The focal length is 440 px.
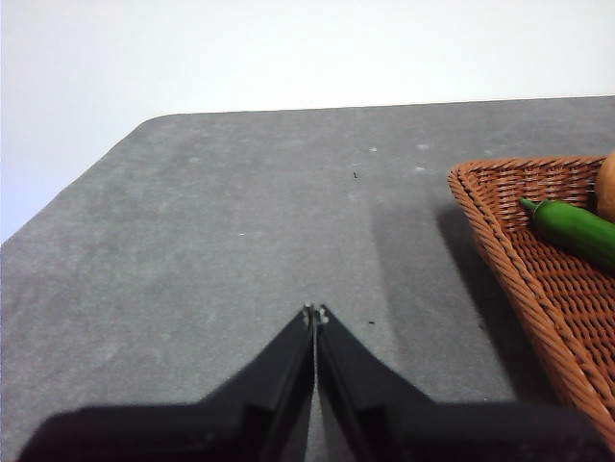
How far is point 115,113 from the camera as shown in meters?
0.746

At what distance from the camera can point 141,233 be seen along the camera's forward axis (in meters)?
0.416

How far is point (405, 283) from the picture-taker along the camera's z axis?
33.4 centimetres

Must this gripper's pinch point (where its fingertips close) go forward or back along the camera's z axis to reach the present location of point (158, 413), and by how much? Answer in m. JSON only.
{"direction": "back", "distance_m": 0.077}

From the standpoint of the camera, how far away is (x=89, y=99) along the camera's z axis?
28.94 inches

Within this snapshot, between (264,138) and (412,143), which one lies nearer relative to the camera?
(412,143)

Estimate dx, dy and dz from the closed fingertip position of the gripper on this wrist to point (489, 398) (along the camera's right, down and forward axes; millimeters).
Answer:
(97, 66, 111)

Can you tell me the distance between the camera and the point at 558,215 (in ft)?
1.097

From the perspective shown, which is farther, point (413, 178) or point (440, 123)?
point (440, 123)

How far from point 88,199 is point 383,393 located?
485 millimetres

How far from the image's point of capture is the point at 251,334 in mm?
295

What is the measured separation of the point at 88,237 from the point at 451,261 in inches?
12.96

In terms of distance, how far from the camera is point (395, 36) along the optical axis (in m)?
0.677

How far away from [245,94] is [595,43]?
55.7 centimetres

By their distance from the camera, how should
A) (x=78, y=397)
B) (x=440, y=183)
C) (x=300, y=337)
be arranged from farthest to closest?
(x=440, y=183) → (x=78, y=397) → (x=300, y=337)

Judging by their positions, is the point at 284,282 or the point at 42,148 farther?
the point at 42,148

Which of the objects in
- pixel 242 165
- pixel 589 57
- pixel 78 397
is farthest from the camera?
pixel 589 57

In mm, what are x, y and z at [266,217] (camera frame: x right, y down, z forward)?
(-48, -14, 432)

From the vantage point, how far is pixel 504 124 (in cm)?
62.9

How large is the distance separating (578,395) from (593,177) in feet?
0.844

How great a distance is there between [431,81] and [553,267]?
47.1 centimetres

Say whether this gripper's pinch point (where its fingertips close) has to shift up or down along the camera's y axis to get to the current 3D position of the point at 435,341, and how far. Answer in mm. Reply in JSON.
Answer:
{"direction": "down", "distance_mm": 44}

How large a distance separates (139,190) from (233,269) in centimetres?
20.7

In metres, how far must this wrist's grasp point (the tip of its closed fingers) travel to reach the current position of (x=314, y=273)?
0.217

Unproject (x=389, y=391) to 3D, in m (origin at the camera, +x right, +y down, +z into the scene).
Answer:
(0.014, 0.030, 0.082)

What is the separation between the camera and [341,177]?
0.502 m

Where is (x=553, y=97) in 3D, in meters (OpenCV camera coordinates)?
(0.392, -0.220, 0.723)
